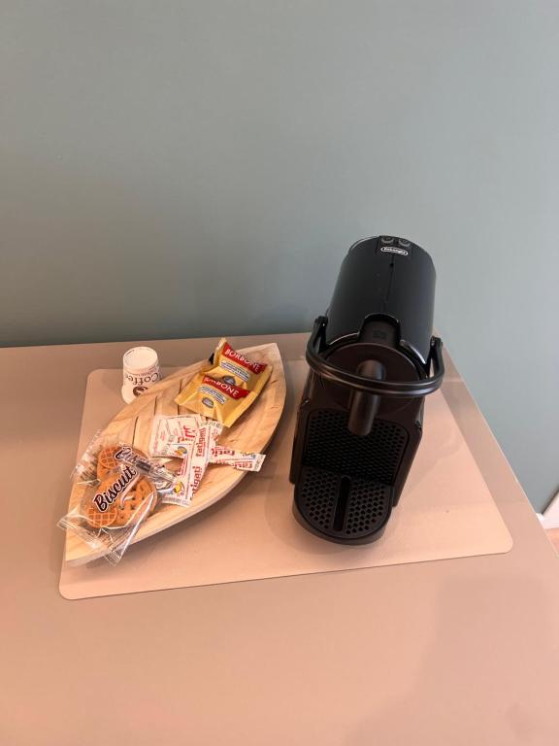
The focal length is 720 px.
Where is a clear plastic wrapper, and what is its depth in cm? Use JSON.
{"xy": [115, 495], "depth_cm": 66.9}
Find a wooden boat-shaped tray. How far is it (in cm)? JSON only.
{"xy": [214, 474], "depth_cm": 70.7}
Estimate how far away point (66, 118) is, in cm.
72.4
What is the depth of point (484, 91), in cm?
76.0
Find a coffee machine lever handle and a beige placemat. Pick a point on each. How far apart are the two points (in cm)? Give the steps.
Coffee machine lever handle: at (375, 382), depth ≈ 58.0 cm
Beige placemat: at (270, 519), depth ≈ 70.5 cm
Gap across the image ≈ 16.1 cm
Depth gap = 70.5 − 58.0 = 12.5 cm
Distance = √(gap across the image² + depth gap²) = √(16.1² + 12.5²) = 20.4 cm
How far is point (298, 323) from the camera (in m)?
0.934
